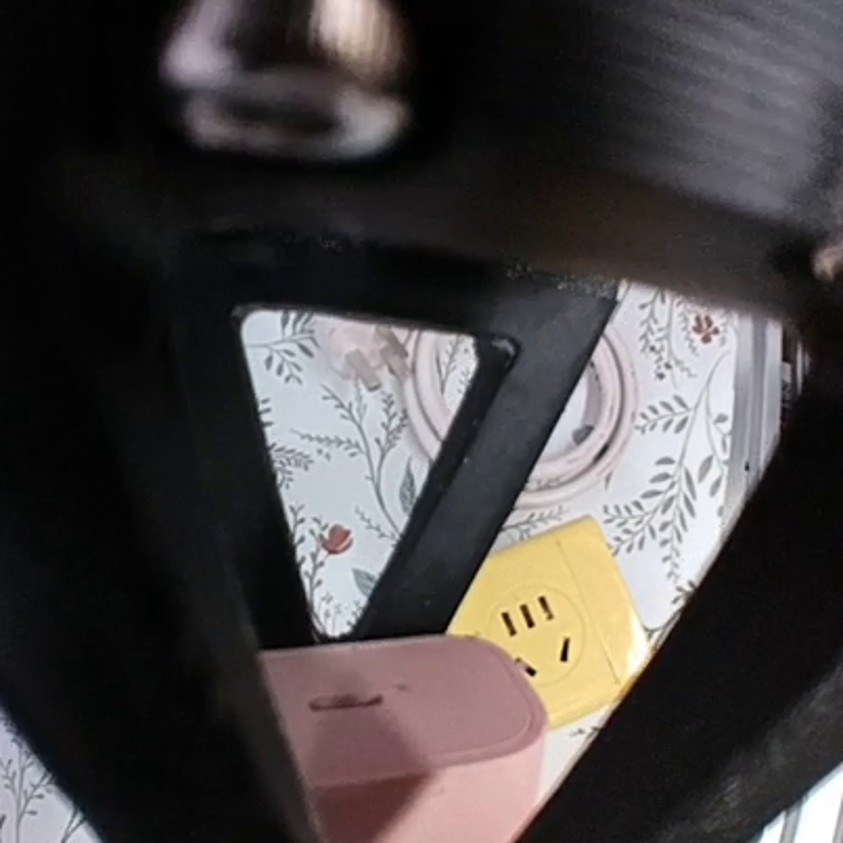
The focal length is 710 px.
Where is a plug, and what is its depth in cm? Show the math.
Position in the image: (547, 597)
Endpoints: (511, 548), (585, 715)
Size in pixels = sqrt((585 - 511)^2 + (715 - 548)^2) = 183 px
Physical size: about 5.7 cm
Depth = focal length * physical size / size in pixels = 710 * 5.7 / 183 = 22.1 cm
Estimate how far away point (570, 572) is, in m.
0.214
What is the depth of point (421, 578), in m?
0.099
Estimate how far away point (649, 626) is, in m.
0.267
